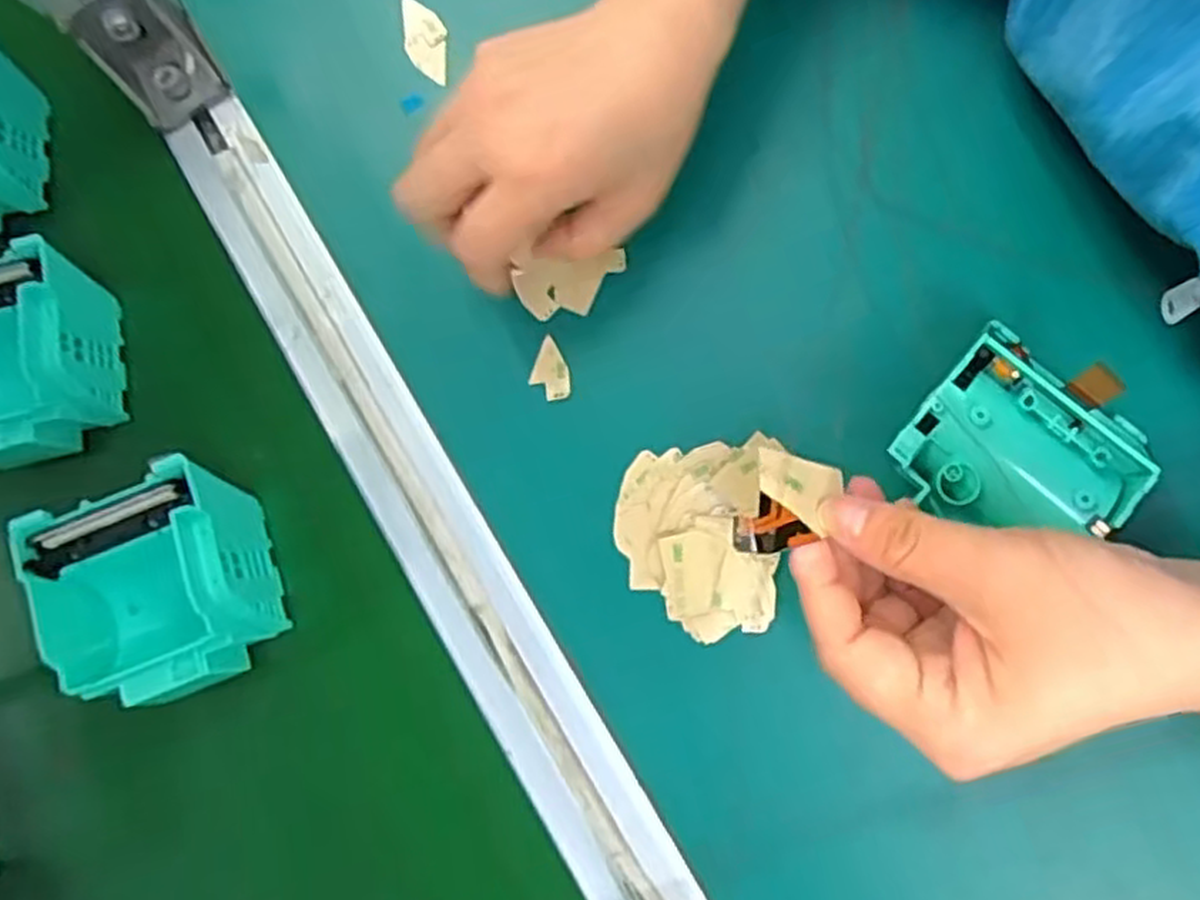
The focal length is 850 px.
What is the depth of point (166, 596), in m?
0.307
